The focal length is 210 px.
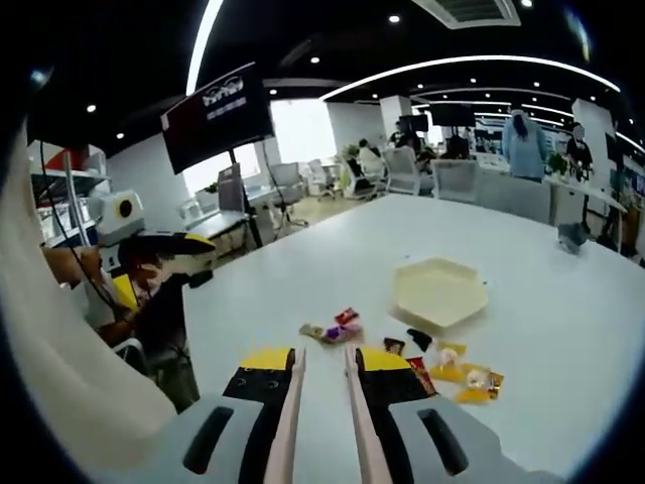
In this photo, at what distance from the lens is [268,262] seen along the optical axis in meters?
0.919

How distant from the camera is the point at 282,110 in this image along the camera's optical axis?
4515 millimetres

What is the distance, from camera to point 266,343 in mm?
450

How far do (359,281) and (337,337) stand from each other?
24.5 centimetres

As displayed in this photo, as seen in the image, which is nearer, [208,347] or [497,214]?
[208,347]

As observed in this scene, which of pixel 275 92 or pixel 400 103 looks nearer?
pixel 275 92

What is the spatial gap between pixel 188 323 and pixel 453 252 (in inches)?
37.14

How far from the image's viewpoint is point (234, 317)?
0.566 metres

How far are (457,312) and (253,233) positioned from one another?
3.254 feet

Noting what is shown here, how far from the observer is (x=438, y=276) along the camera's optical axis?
21.94 inches

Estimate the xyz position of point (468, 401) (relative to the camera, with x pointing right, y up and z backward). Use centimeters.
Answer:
(22.1, -23.8, -21.3)

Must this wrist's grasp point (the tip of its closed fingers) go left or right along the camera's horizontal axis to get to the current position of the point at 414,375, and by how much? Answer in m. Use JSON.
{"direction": "right", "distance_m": 0.025}

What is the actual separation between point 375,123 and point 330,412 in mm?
7398

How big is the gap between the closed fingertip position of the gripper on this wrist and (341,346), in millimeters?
321

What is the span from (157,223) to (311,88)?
4466mm

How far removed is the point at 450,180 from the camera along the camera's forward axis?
1.492 metres

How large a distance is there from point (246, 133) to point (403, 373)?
94.0 centimetres

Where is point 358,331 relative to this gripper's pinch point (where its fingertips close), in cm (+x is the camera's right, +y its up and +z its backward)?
(5.8, -12.5, -31.6)

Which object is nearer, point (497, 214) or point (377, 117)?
point (497, 214)

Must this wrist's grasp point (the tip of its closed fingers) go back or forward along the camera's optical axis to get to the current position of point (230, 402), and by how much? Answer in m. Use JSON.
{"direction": "back", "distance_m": 0.076}

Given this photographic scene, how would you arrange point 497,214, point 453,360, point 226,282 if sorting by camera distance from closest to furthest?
1. point 453,360
2. point 226,282
3. point 497,214

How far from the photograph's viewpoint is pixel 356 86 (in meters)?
3.694

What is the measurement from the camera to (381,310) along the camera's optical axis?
0.496 metres

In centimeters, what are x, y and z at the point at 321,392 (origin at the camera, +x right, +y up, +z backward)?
(-0.8, -25.0, -31.2)

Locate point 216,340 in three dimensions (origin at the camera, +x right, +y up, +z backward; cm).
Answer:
(-29.2, -24.0, -47.4)

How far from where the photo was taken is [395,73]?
9.936ft

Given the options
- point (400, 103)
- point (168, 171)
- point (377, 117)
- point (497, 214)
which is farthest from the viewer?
point (377, 117)
